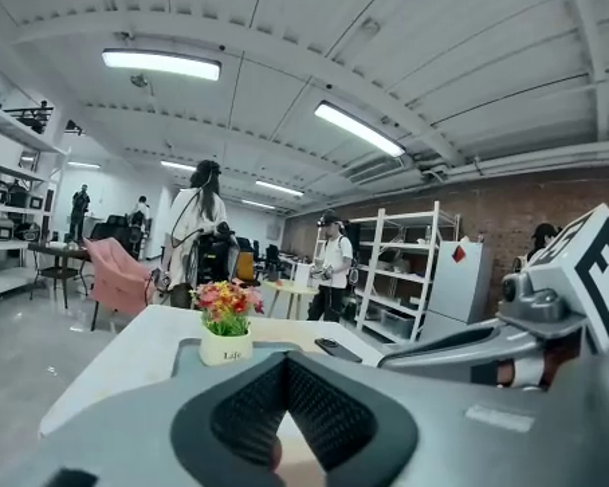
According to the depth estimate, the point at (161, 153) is 4.09 m from the camera.
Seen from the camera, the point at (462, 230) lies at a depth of 2.59 m.
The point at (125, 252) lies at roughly 1.77 m from the camera.
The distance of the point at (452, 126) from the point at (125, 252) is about 4.18 m.
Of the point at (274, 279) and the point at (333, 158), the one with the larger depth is the point at (333, 158).
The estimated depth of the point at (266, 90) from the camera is 2.13 m.
